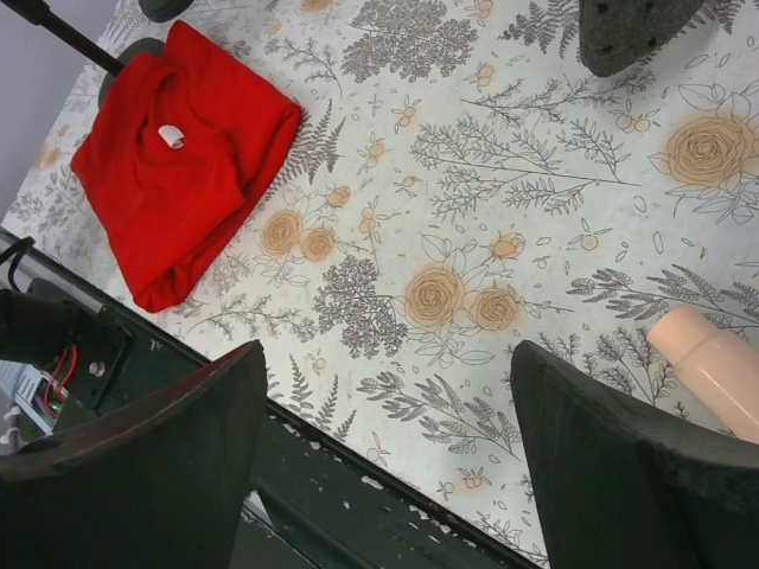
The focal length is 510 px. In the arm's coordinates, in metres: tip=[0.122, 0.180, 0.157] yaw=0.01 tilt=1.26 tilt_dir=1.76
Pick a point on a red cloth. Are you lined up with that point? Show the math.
Red cloth: pixel (173, 198)
Where the gripper would land if lowered vertically: (526, 407)
Gap right in the picture: about -0.273 m
Gap up in the picture: about 0.186 m
Picture right, in the arm's axes = (cos(yaw), sin(yaw)) = (cos(0.01), sin(0.01)) = (1.000, 0.010)
Picture up, in the arm's axes = (-sin(yaw), cos(yaw)) = (-0.010, 1.000)
Move = gap right * picture right + gap up * picture up = -0.273 * (1.000, 0.010) + 0.186 * (-0.010, 1.000) = (-0.275, 0.183) m
Target = tip + move = (0.122, 0.180) + (-0.275, 0.183) = (-0.153, 0.363) m
Length of the move = sqrt((-0.275)^2 + 0.183^2) = 0.330 m
Lined up (within 0.02 m)? 0.330 >= 0.02, so no
